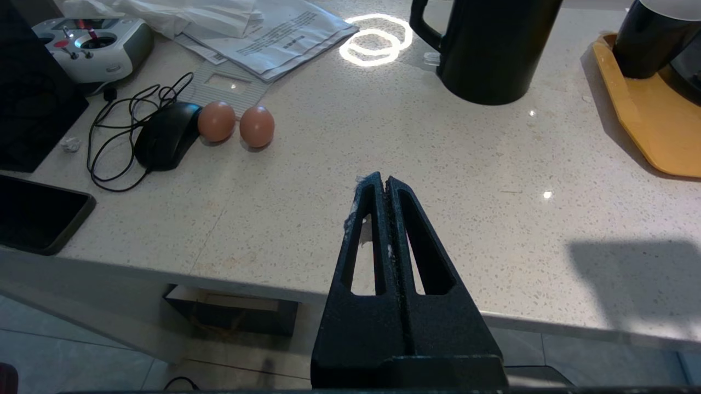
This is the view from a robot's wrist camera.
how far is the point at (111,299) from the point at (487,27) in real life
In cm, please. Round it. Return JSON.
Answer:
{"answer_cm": 97}
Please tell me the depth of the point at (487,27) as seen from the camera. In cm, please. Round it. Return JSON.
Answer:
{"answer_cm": 44}
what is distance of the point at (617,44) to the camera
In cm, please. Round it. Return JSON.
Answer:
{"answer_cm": 52}
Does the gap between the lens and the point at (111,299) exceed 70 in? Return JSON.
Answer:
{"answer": false}
